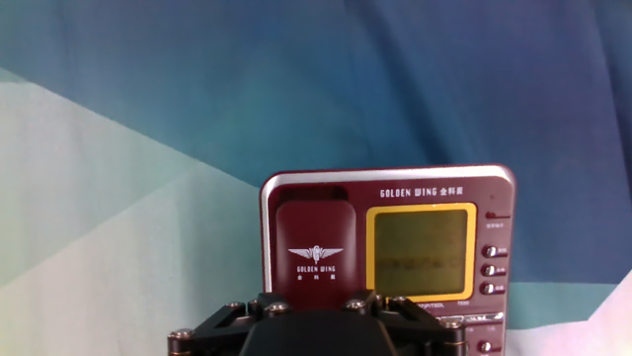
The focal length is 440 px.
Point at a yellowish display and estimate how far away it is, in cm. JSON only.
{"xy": [420, 235], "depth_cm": 29.4}
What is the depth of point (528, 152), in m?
0.37
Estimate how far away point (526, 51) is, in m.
0.37
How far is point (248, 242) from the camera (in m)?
0.34
